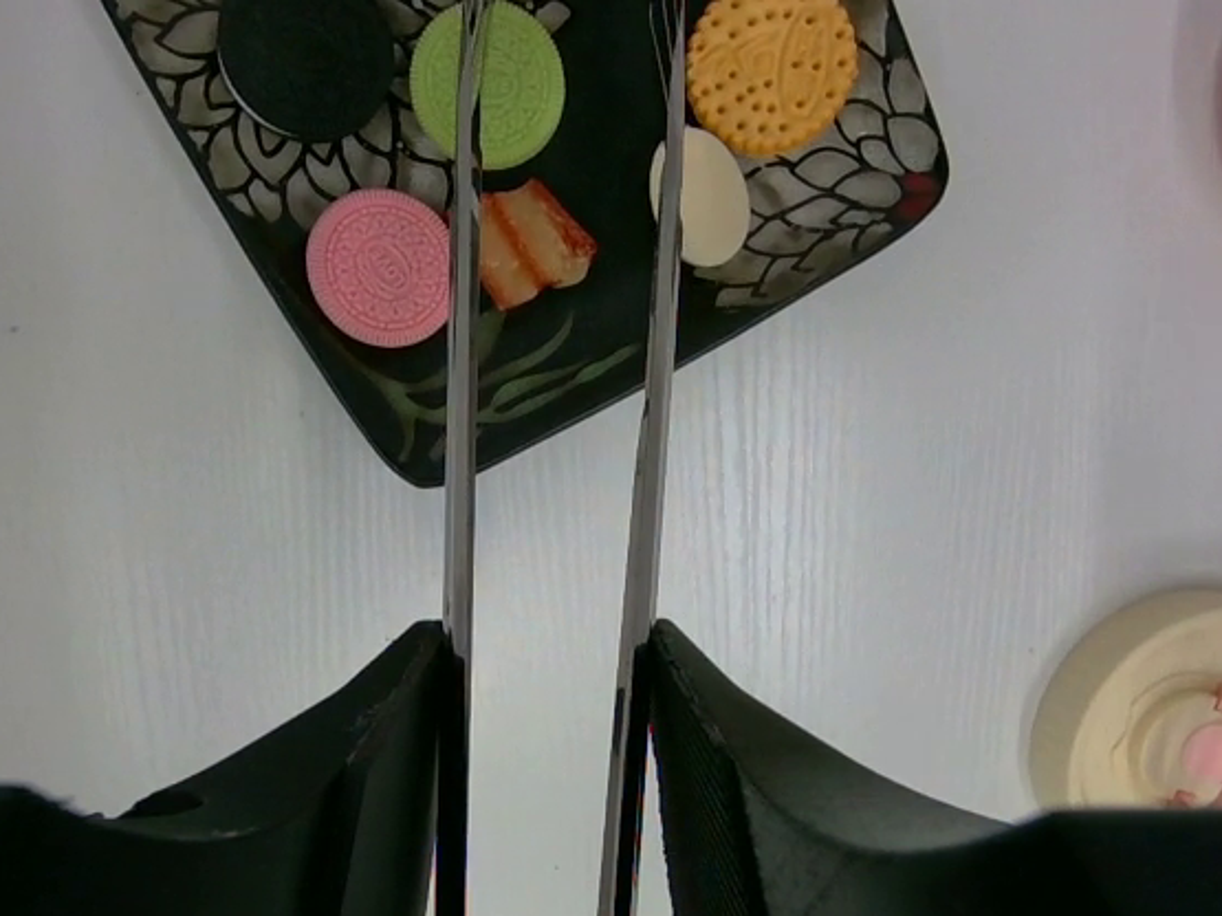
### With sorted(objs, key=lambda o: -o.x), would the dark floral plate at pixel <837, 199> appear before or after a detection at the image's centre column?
before

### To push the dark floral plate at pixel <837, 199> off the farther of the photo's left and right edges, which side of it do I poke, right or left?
right

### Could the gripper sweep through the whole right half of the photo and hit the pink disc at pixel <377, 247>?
no

